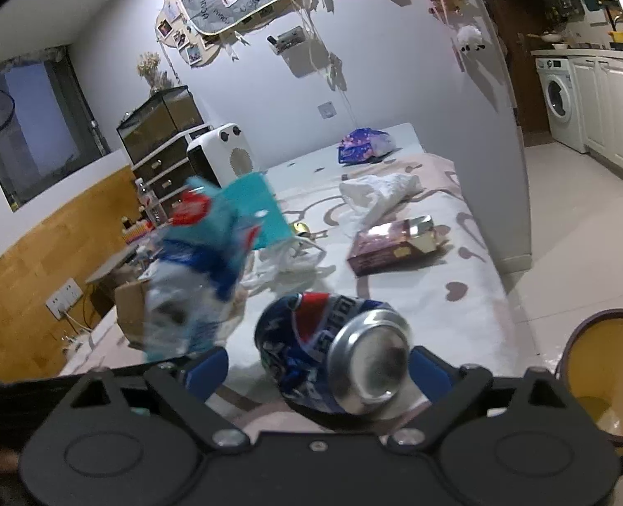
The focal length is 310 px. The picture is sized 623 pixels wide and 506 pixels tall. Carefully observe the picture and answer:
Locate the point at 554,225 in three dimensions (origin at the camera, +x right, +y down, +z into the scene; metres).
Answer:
(1.317, -0.179, 1.284)

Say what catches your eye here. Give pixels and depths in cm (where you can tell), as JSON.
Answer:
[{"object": "soda can", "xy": [335, 351]}, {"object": "white crumpled bag", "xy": [377, 192], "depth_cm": 39.1}, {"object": "yellow-lined bin", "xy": [600, 367]}, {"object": "carton", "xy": [393, 245], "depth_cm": 28.9}, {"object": "snack bag", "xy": [207, 251], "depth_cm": 21.7}]

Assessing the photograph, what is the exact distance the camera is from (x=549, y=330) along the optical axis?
858mm

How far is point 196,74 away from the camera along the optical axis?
107.5 cm

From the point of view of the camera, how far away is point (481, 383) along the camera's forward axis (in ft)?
0.238

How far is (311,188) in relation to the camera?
63.9 cm

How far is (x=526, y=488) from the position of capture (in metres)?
0.031

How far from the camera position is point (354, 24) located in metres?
0.848

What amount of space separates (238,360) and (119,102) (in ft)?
5.112

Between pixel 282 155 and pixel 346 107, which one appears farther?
pixel 282 155

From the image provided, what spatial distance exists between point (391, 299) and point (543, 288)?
118.9 cm

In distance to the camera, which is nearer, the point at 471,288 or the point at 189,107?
the point at 471,288

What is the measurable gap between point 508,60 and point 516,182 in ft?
7.534

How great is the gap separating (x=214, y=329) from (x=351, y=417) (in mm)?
123

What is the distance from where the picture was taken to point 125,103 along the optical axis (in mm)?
1196

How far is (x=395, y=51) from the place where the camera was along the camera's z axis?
873 mm

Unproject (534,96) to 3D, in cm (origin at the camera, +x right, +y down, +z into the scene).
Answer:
(222.4, -164.2, 219.7)

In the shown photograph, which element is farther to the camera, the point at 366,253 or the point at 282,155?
the point at 282,155
